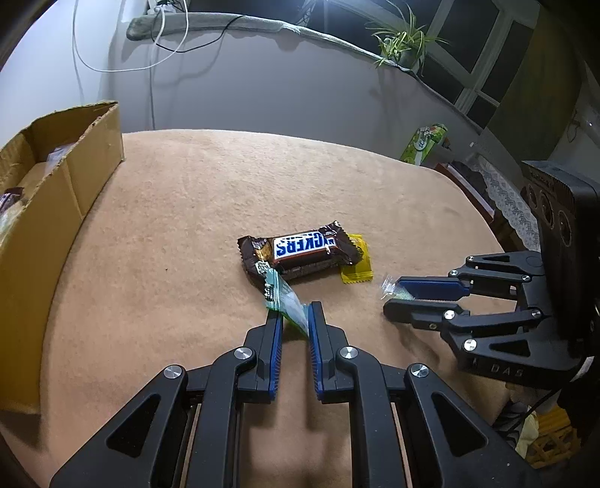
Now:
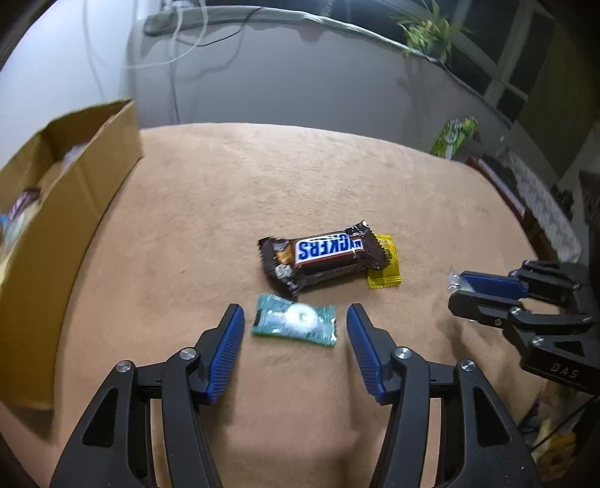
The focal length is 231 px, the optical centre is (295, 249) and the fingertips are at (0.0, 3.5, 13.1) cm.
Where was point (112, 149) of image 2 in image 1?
[97, 150]
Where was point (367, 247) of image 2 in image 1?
[340, 244]
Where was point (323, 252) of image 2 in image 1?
[299, 249]
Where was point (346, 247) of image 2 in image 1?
[320, 244]
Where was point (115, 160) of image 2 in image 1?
[99, 161]
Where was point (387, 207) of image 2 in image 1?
[358, 209]
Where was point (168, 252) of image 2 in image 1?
[151, 252]
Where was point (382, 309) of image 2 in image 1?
[357, 303]
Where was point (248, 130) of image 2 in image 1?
[225, 137]
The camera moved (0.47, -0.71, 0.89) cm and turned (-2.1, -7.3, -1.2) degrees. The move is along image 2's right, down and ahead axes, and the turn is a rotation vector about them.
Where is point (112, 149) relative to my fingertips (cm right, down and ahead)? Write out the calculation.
Match in image 1: (97, 150)
Lens distortion: too large to triangulate
Estimated depth ≈ 12.7 cm
Right of the camera ≈ -14.6 cm
Down from the camera ≈ -8.0 cm
From the fingertips = (right, down, depth) - fingertips = (-14.6, -8.0, 12.7) - (0.0, 3.5, 13.1) = (-14.6, -11.5, -0.4) cm
Between the fingers? no
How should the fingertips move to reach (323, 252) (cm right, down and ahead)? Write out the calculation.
Match in image 1: (299, 249)
Lens distortion: small
Without the rotation = (299, 249) rotated by (2.1, 7.3, 1.2) degrees = (329, 241)
Shift in y = 241 - 252 = -11 px
Pixels from centre = 241 - 249 = -8 px
Depth = (focal length × move down - pixels from centre × move ahead) / shift = (231 × (-0.71) - (-8) × 0.89) / (-11) = (-164.01 - (-7.12)) / (-11) = -156.89 / (-11) = 14.3 cm
Right of the camera = (x - centre x) × depth / focal length = (323 - 295) × 14.3 / 231 = 1.7 cm
Down from the camera = (y - centre y) × depth / focal length = (252 - 249) × 14.3 / 231 = 0.2 cm
From the fingertips = (right, down, depth) - fingertips = (1.7, 0.2, 14.3) - (0.0, 3.5, 13.1) = (1.7, -3.3, 1.2) cm
Between the fingers? no
